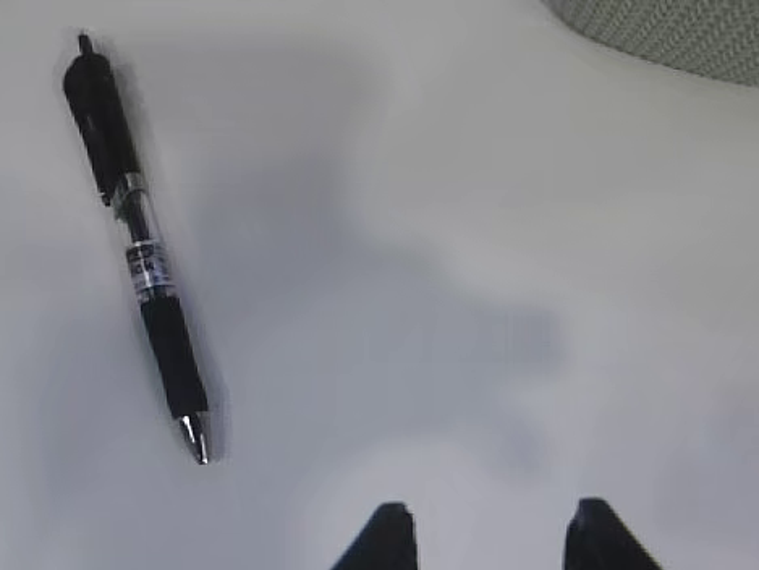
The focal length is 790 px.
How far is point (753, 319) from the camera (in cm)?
29.7
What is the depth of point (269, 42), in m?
0.282
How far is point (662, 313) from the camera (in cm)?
29.2
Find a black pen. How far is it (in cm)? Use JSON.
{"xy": [91, 88], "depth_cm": 25.9}
